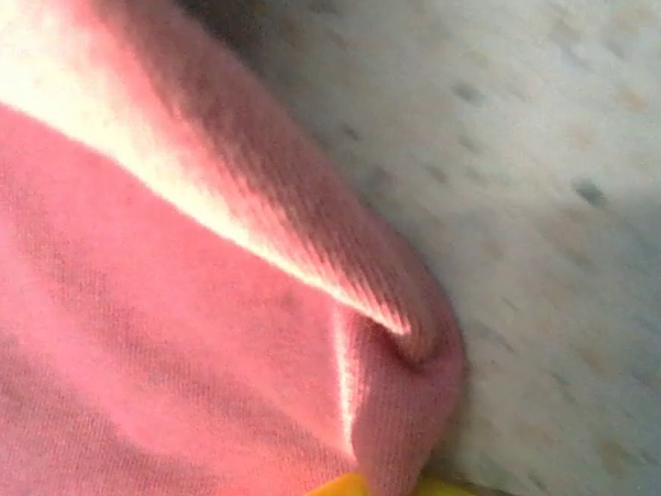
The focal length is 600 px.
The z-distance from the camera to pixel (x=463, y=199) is 2.8 inches.
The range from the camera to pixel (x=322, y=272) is 2.9 inches.
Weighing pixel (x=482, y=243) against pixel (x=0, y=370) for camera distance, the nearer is pixel (x=482, y=243).
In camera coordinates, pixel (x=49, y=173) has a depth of 4.0 inches.
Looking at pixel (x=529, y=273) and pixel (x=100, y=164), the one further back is pixel (x=100, y=164).
